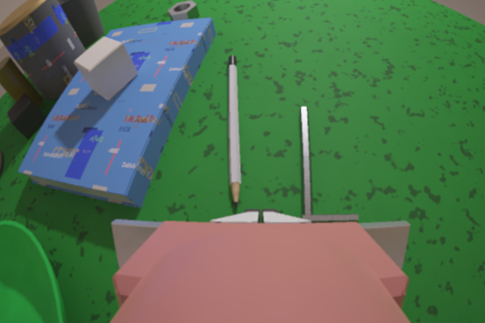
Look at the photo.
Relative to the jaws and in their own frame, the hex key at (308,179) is 1.1 inches right, 0.7 inches up and 0.4 inches forward.
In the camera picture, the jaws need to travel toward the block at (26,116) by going up.
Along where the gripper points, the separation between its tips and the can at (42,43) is 2.2 inches.
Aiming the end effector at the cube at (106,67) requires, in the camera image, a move up.
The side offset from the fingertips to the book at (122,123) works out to 4.1 inches left.
